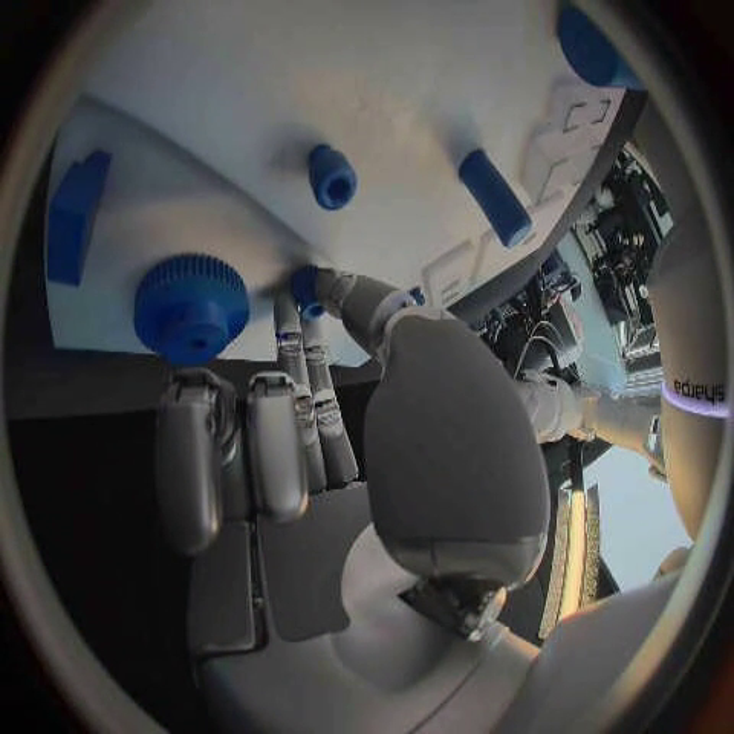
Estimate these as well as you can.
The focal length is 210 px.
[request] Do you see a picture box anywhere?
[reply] no
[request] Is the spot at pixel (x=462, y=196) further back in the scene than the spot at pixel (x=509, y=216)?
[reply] yes
